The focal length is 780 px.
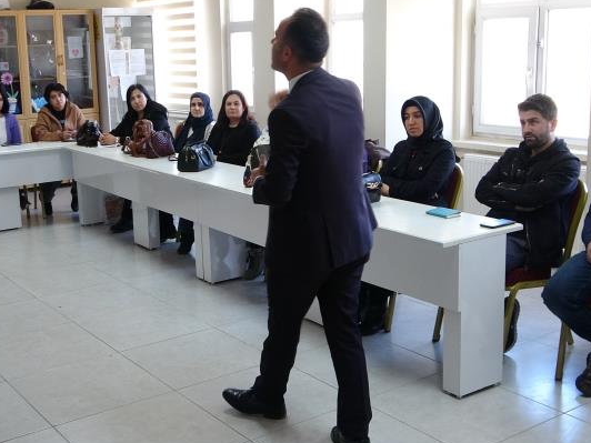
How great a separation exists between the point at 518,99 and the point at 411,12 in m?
0.99

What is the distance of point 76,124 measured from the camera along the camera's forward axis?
707cm

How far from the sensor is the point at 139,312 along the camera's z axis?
434 cm

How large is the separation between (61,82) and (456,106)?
4.50m

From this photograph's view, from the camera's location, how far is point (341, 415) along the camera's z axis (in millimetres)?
2791

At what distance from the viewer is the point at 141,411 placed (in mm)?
3153

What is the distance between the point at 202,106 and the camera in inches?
235

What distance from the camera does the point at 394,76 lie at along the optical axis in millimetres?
5608

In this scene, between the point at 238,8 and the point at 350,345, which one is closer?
the point at 350,345

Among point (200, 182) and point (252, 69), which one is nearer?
point (200, 182)

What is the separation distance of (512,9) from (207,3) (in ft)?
12.1

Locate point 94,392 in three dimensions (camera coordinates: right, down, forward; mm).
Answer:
(-868, 740, 3329)

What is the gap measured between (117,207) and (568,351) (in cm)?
388

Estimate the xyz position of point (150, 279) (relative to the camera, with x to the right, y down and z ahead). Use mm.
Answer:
(-934, 372, 4967)

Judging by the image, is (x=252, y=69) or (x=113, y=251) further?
(x=252, y=69)

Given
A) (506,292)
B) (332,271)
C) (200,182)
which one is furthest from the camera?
(200,182)

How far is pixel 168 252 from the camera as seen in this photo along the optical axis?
18.4ft

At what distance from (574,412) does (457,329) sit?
0.54 metres

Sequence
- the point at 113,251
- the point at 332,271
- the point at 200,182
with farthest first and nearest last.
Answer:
the point at 113,251
the point at 200,182
the point at 332,271

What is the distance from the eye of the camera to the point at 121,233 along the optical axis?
6200mm

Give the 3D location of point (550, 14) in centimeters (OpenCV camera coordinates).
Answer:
(172, -140, 543)

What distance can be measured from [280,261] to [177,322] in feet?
5.45

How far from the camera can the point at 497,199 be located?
12.4 feet
